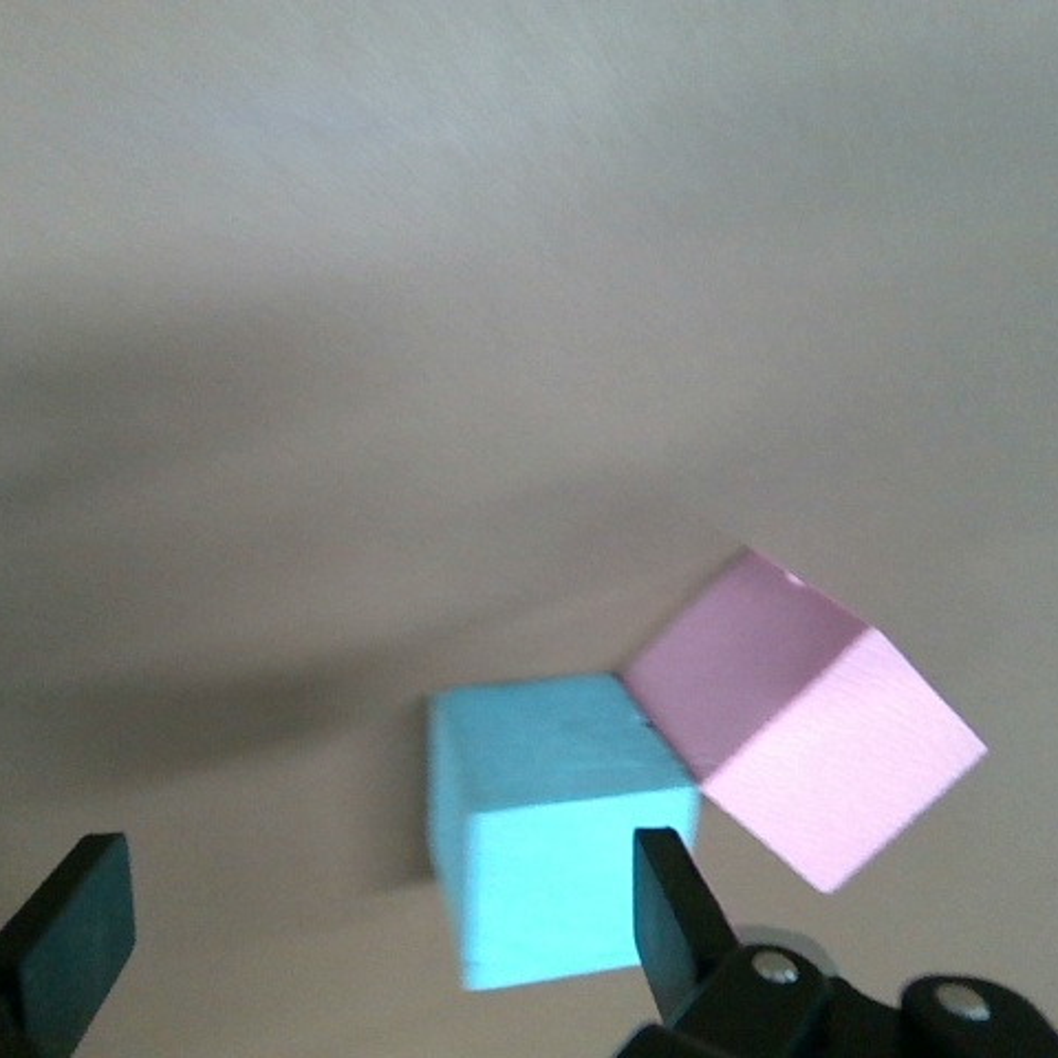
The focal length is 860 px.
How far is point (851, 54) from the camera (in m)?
0.220
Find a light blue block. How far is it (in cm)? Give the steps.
Position in the image: (552, 770)
Edges: (543, 680), (585, 973)
Size in the image = √((585 − 543)² + (973 − 680)²) = 296 px
Real size ≈ 8.1 cm
Distance from the camera = focal length × real size ÷ size in the image = 860 × 8.1 ÷ 296 = 23.5 cm
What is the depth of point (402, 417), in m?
0.231
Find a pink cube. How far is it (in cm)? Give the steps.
Position in the image: (801, 721)
Edges: (714, 802), (880, 635)
Size in the image = √((880 − 714)² + (802 − 635)²) = 235 px
Real size ≈ 5.9 cm
Distance from the camera = focal length × real size ÷ size in the image = 860 × 5.9 ÷ 235 = 21.6 cm
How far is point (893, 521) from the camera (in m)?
0.270
